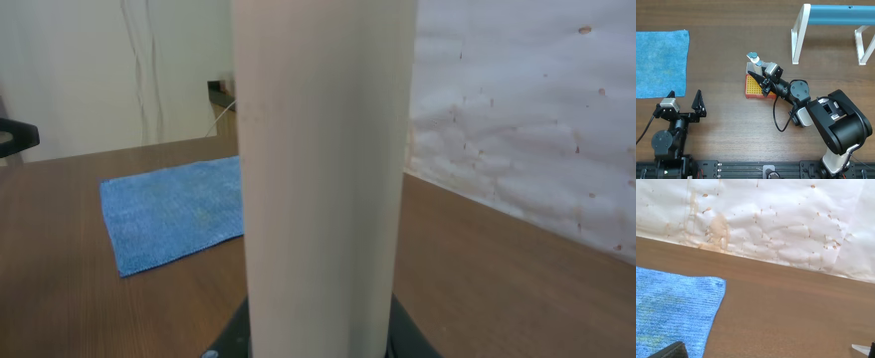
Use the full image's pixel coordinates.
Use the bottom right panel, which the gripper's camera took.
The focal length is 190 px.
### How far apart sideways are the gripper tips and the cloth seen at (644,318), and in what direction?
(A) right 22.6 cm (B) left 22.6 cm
(B) left 22.6 cm

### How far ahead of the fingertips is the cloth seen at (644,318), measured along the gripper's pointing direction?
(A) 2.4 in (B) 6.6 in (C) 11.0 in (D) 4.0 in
(B) 6.6 in

